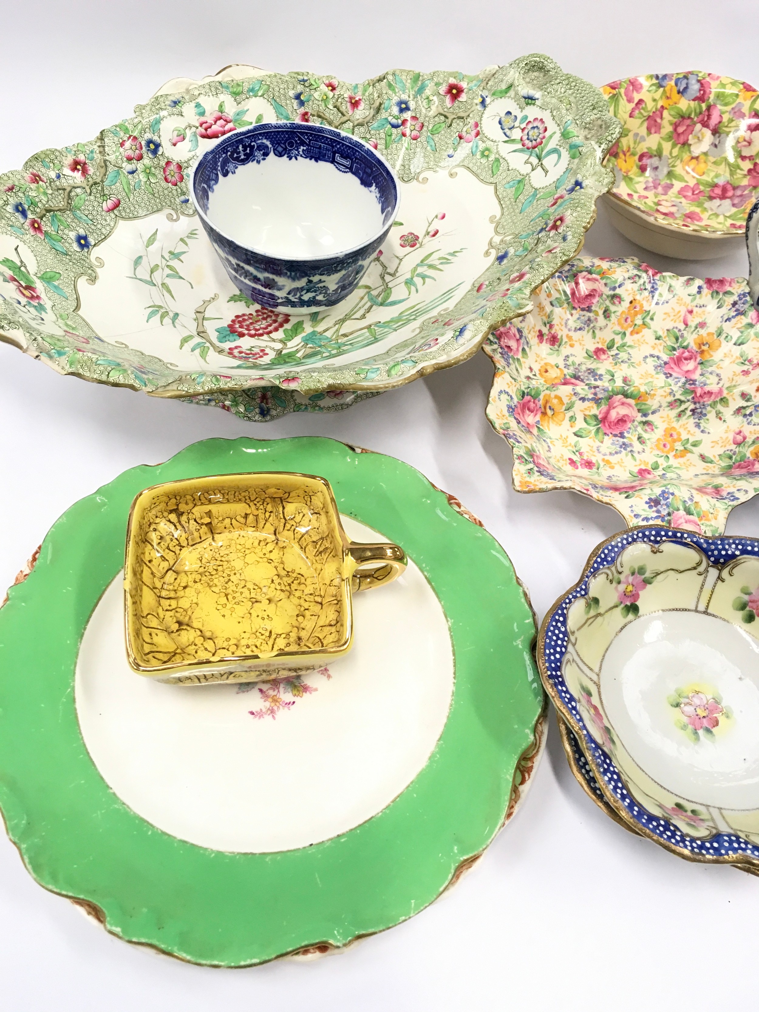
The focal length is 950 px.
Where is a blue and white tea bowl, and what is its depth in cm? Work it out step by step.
Position in the image: (294, 212)
Edges: (192, 175), (380, 242)
Apparent size = √((380 − 192)² + (242 − 175)²) = 200 px
Real size ≈ 9.6 cm
Depth = focal length × real size / apparent size = 950 × 9.6 / 200 = 45.6 cm
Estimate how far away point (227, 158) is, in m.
0.450
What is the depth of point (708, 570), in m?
0.401
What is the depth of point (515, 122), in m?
0.456
